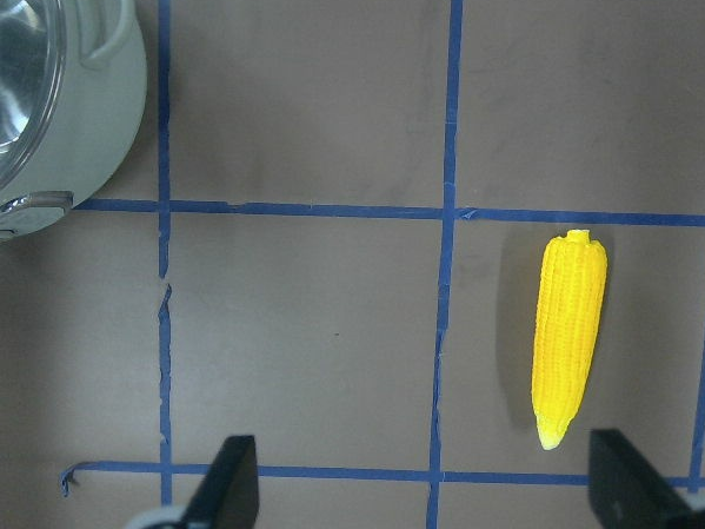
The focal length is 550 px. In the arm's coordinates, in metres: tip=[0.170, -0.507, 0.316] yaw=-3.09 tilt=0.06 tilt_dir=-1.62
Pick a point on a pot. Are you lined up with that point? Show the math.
Pot: at (72, 43)
Spot straight below the gripper: (394, 297)
Offset right in the image ≈ -0.194 m
Offset up in the image ≈ 0.177 m
Image right, in the arm's axes = (cos(yaw), sin(yaw)) = (cos(-3.09), sin(-3.09)) = (-0.999, -0.052)
Image up, in the arm's axes = (-sin(yaw), cos(yaw)) = (0.052, -0.999)
Move = offset right × image right + offset up × image up = -0.194 × (-0.999, -0.052) + 0.177 × (0.052, -0.999) = (0.203, -0.167) m
Goal = tip + move = (0.170, -0.507) + (0.203, -0.167) = (0.373, -0.674) m
Length of the move = √(0.203² + (-0.167)²) = 0.263 m
Lined up (within 0.02 m)? 0.263 ≥ 0.02, so no
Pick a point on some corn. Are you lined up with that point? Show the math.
Corn: at (573, 266)
Spot straight below the gripper: (394, 297)
Offset right in the image ≈ 0.141 m
Offset up in the image ≈ 0.027 m
Image right, in the arm's axes = (cos(yaw), sin(yaw)) = (cos(-3.09), sin(-3.09)) = (-0.999, -0.052)
Image up, in the arm's axes = (-sin(yaw), cos(yaw)) = (0.052, -0.999)
Move = offset right × image right + offset up × image up = 0.141 × (-0.999, -0.052) + 0.027 × (0.052, -0.999) = (-0.139, -0.034) m
Goal = tip + move = (0.170, -0.507) + (-0.139, -0.034) = (0.031, -0.541) m
Length of the move = √((-0.139)² + (-0.034)²) = 0.143 m
Lined up (within 0.02 m)? 0.143 ≥ 0.02, so no
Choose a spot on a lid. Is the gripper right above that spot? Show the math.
Lid: at (32, 54)
Spot straight below the gripper: (394, 297)
Offset right in the image ≈ -0.276 m
Offset up in the image ≈ 0.200 m
Image right, in the arm's axes = (cos(yaw), sin(yaw)) = (cos(-3.09), sin(-3.09)) = (-0.999, -0.052)
Image up, in the arm's axes = (-sin(yaw), cos(yaw)) = (0.052, -0.999)
Move = offset right × image right + offset up × image up = -0.276 × (-0.999, -0.052) + 0.200 × (0.052, -0.999) = (0.286, -0.185) m
Goal = tip + move = (0.170, -0.507) + (0.286, -0.185) = (0.456, -0.692) m
Length of the move = √(0.286² + (-0.185)²) = 0.341 m
Lined up (within 0.02 m)? 0.341 ≥ 0.02, so no
